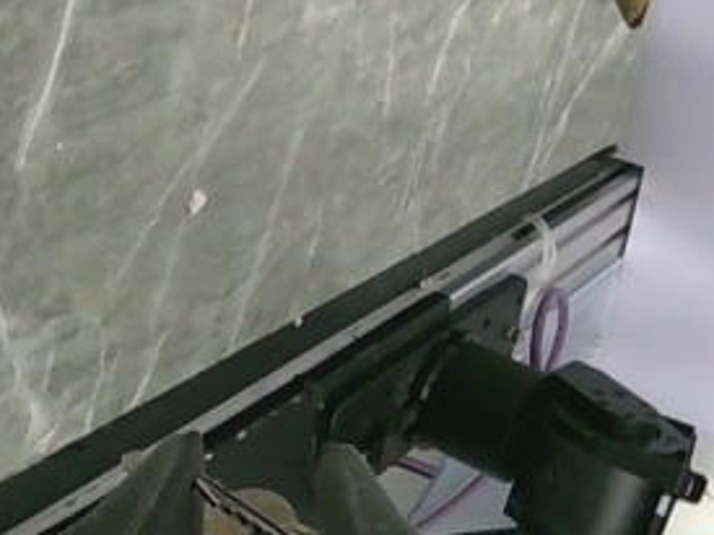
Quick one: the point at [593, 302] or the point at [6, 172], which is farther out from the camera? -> The point at [593, 302]
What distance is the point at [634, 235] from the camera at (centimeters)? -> Roughly 77.6 centimeters
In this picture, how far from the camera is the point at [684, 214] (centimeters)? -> Roughly 75.1 centimeters
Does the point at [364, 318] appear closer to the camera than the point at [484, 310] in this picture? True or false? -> True
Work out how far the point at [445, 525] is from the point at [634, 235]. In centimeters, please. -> Roughly 26.5 centimeters
